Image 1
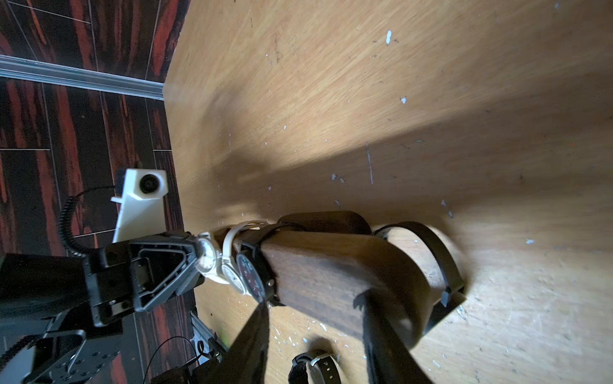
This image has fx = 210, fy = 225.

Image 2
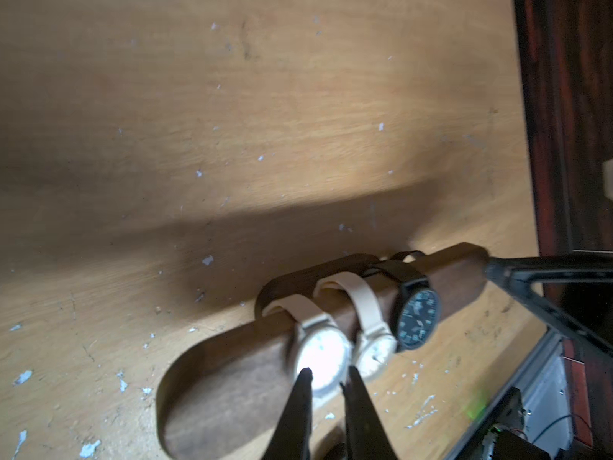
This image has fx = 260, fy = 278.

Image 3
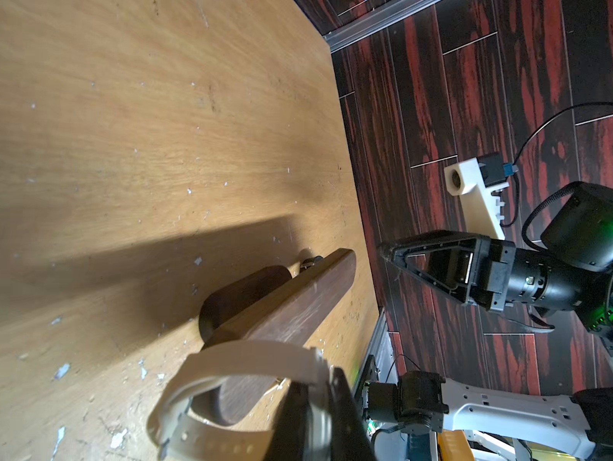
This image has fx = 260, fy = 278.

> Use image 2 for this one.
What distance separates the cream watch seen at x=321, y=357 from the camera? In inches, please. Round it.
5 in.
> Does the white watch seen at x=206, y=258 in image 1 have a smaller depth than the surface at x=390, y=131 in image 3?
Yes.
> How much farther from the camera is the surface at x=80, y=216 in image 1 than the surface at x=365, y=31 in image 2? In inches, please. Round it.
13 in.
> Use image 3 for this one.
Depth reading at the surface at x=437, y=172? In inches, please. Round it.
26 in.
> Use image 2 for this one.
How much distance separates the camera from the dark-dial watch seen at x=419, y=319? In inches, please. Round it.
6 in.
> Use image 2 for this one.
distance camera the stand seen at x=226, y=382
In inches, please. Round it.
4 in.
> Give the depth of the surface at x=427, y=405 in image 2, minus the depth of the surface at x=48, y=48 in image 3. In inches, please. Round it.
6 in.
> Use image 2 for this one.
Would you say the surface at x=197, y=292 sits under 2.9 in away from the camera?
No.
